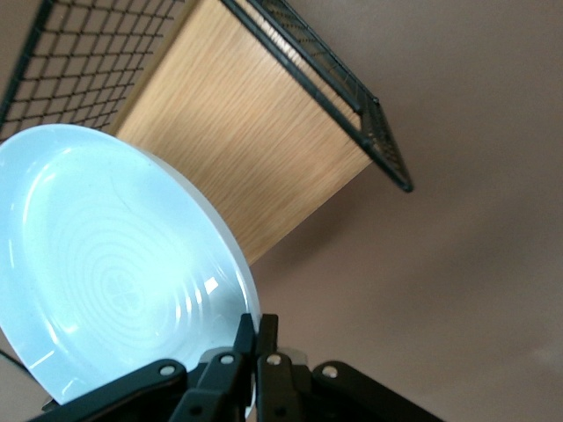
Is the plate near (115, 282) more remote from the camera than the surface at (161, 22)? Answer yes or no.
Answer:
no
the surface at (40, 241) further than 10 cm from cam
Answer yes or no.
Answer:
yes
